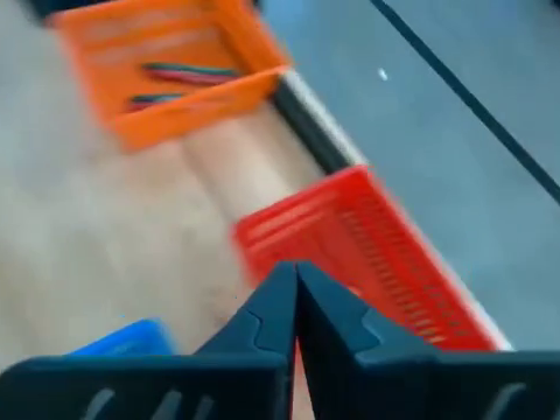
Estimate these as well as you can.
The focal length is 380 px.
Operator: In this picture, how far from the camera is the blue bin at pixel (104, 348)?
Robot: around 195 mm
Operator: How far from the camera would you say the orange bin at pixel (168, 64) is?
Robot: around 330 mm
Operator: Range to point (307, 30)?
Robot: around 1595 mm
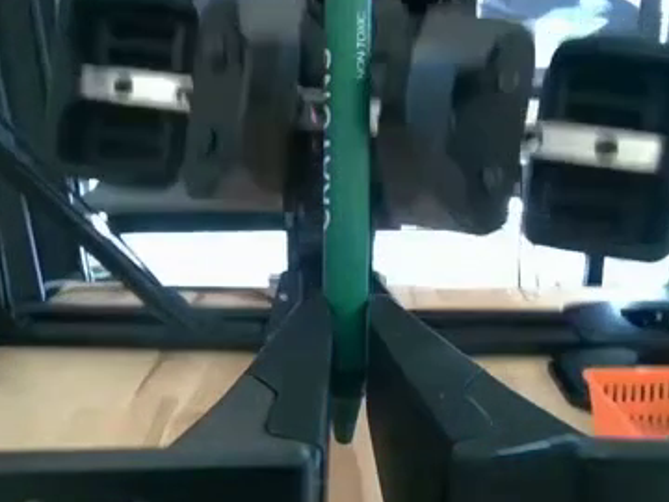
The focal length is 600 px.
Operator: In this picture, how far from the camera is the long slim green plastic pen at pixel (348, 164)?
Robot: around 97 mm
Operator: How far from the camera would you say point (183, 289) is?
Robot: around 755 mm
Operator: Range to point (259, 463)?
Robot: around 36 mm
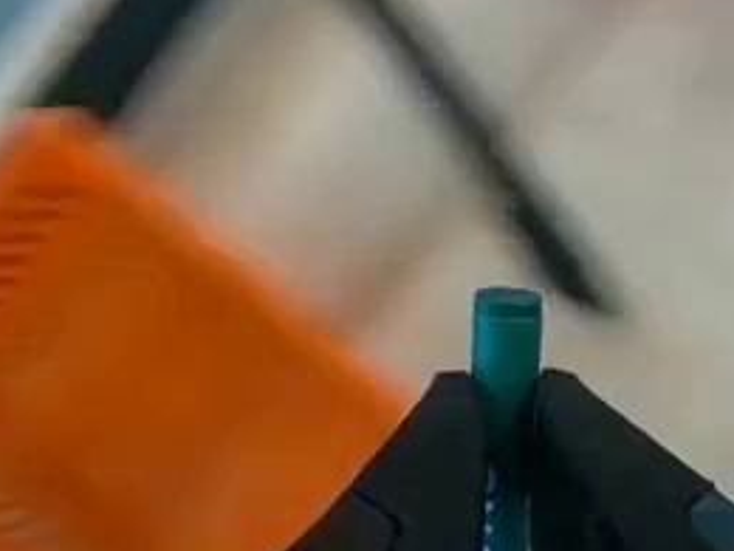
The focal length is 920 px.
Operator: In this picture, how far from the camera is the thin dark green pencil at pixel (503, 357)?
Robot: around 95 mm
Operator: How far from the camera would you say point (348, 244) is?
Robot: around 257 mm
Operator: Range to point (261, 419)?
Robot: around 255 mm
